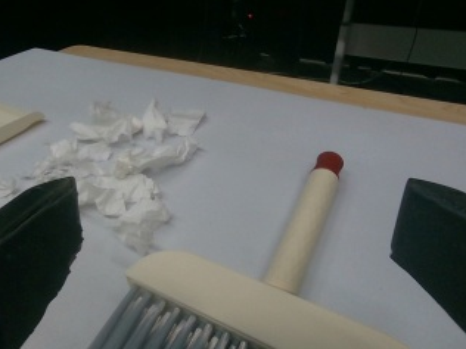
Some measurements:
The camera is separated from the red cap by 0.258 metres.
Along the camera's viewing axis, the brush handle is 0.205 metres out.
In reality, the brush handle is 0.021 metres wide.
